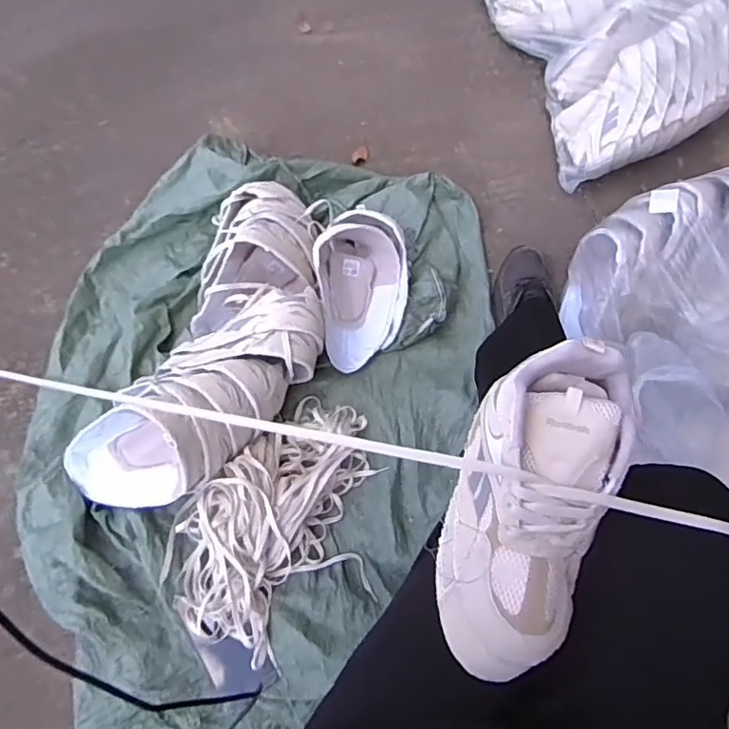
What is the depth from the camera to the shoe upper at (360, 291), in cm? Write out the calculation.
Opposite edges: (346, 211), (368, 362)
Physical span parallel to the image plane ≈ 24.7 cm
Apparent span = √((368 − 346)² + (362 − 211)²) = 153 px
Focal length ≈ 560 px
Distance from the camera = focal length × physical span / apparent span = 560 × 24.7 / 153 = 90.4 cm
